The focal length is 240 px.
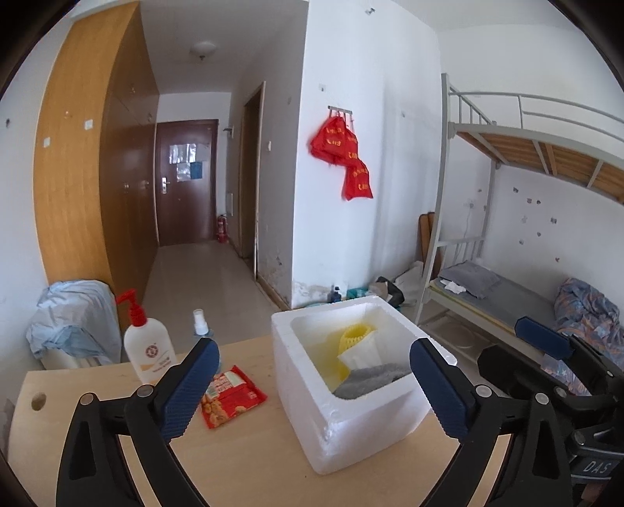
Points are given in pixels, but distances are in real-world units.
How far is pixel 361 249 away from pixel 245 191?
5.273 ft

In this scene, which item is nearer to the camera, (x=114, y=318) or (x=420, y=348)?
(x=420, y=348)

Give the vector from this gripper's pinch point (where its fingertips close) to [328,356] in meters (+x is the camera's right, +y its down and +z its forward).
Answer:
(0.023, 0.096, 0.223)

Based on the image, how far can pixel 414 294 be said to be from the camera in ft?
6.472

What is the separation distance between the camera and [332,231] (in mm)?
1724

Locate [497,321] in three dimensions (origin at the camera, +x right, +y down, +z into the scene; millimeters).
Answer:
(1027, 277, 1032)

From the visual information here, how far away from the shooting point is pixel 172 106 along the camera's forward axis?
8.418ft

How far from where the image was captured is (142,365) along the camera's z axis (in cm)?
27.9

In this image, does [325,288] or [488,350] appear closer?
[488,350]

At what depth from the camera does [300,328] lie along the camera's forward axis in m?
0.315

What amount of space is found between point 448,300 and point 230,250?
9.516 feet

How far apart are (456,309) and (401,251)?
1036 mm

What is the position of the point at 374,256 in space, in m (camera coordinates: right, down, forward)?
(0.535, -0.128, 2.048)

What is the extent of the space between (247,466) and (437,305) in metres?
2.089

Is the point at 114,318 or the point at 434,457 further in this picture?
the point at 114,318

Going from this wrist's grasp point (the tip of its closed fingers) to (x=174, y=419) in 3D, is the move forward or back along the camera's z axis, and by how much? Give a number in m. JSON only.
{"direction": "back", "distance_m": 0.067}

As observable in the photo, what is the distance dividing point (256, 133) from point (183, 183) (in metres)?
1.603

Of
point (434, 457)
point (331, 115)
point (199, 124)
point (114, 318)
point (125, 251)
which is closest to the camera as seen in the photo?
point (434, 457)

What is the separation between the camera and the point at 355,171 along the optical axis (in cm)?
152.9

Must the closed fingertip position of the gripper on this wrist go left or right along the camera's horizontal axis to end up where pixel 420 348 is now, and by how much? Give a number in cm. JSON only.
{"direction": "right", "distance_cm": 5.0}

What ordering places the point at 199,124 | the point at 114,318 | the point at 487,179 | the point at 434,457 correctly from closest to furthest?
the point at 434,457 → the point at 114,318 → the point at 487,179 → the point at 199,124

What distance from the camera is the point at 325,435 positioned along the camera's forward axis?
18.3 cm

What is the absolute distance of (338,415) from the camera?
175 millimetres

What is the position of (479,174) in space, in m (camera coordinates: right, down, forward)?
(1.540, -0.902, 1.697)

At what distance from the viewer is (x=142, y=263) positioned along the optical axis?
2.067 meters

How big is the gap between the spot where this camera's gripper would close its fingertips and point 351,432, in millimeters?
131

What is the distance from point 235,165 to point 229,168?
442 mm
